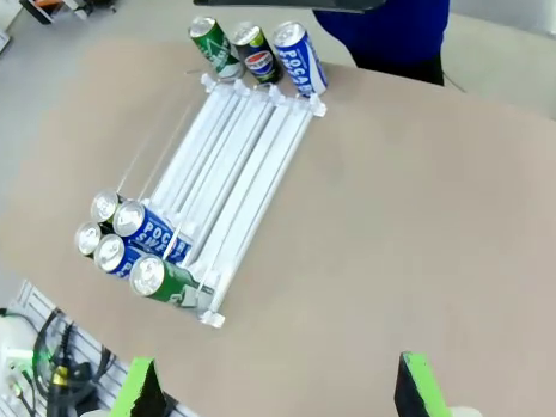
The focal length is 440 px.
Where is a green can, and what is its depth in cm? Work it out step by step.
Pixel: (157, 277)
Edges: (165, 302), (177, 266)
Size in the image = sqrt((177 - 165)**2 + (302 - 266)**2) = 38 px
Physical size ~ 4.7 cm
Depth = focal length * physical size / size in the image = 440 * 4.7 / 38 = 54.4 cm
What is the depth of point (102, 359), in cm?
80.4
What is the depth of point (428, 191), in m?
0.574
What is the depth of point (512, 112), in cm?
56.8
